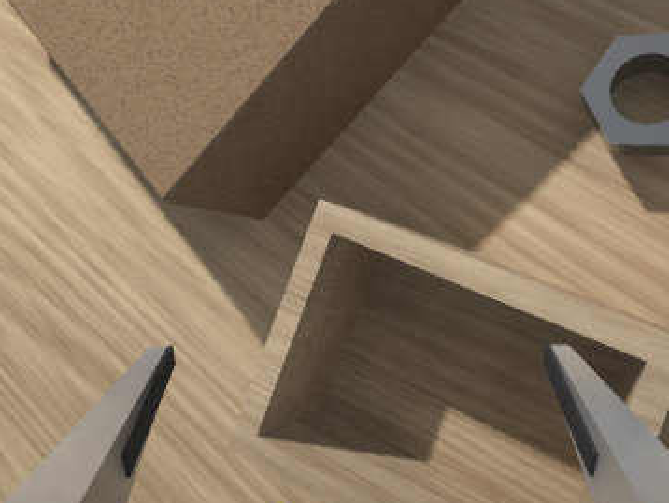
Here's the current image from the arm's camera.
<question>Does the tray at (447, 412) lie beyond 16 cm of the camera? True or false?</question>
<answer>true</answer>
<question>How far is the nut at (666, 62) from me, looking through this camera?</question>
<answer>17.4 cm</answer>
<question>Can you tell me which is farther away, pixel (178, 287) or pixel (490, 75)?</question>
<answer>pixel (178, 287)</answer>
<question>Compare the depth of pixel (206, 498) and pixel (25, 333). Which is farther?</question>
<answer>pixel (25, 333)</answer>
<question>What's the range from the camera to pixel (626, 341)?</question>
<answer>14.3 cm</answer>
